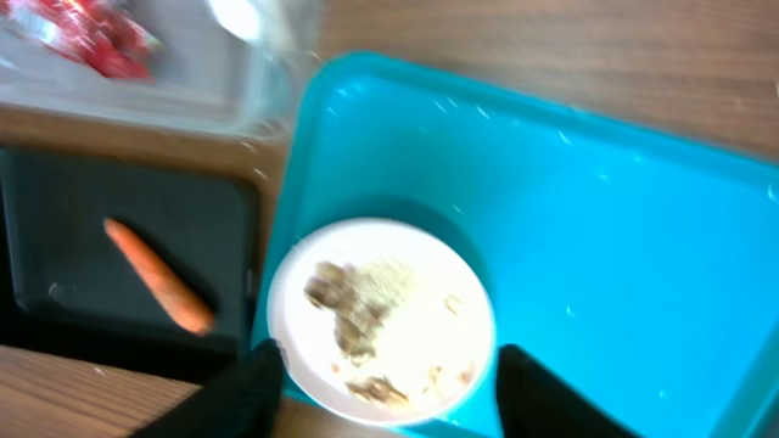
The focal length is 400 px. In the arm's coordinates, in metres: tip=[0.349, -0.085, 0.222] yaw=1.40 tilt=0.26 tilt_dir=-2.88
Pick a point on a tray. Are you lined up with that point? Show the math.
Tray: pixel (82, 312)
Where the gripper would land: (421, 201)
Error right in the picture: about -0.329 m
Error up in the picture: about -0.120 m
Picture right, in the arm's axes = (cos(yaw), sin(yaw)) = (cos(1.40), sin(1.40)) = (0.170, 0.985)
Picture up, in the arm's axes = (-sin(yaw), cos(yaw)) = (-0.985, 0.170)
Move = error right * picture right + error up * picture up = -0.329 * (0.170, 0.985) + (-0.120) * (-0.985, 0.170) = (0.062, -0.344) m
Goal = tip + move = (0.349, -0.085) + (0.062, -0.344) = (0.411, -0.429) m
Length of the move = sqrt(0.062^2 + (-0.344)^2) = 0.350 m
Lined up (within 0.02 m)? 0.350 >= 0.02, so no
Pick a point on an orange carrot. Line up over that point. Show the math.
Orange carrot: pixel (188, 310)
Where the gripper would land: (421, 201)
Error right in the picture: about -0.197 m
Error up in the picture: about -0.098 m
Picture right, in the arm's axes = (cos(yaw), sin(yaw)) = (cos(1.40), sin(1.40)) = (0.170, 0.985)
Picture up, in the arm's axes = (-sin(yaw), cos(yaw)) = (-0.985, 0.170)
Move = error right * picture right + error up * picture up = -0.197 * (0.170, 0.985) + (-0.098) * (-0.985, 0.170) = (0.063, -0.211) m
Goal = tip + move = (0.349, -0.085) + (0.063, -0.211) = (0.412, -0.296) m
Length of the move = sqrt(0.063^2 + (-0.211)^2) = 0.220 m
Lined up before moving (within 0.02 m)? 0.220 >= 0.02, so no
